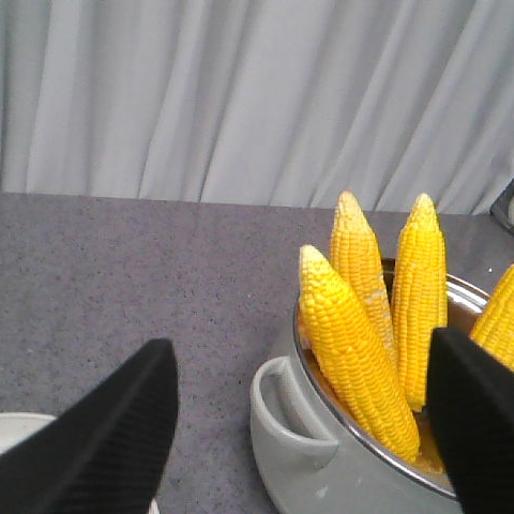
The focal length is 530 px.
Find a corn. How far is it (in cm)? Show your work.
Position in the image: (348, 350)
Edges: (323, 371), (380, 343)
Apparent size = sqrt((380 - 323)^2 + (371 - 343)^2) = 64 px
True size: about 4.3 cm
Depth = focal length * true size / apparent size = 530 * 4.3 / 64 = 35.6 cm
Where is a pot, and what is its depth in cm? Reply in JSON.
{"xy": [319, 465], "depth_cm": 33.8}
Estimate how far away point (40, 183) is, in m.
0.65
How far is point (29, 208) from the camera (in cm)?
62.5
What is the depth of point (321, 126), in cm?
77.7
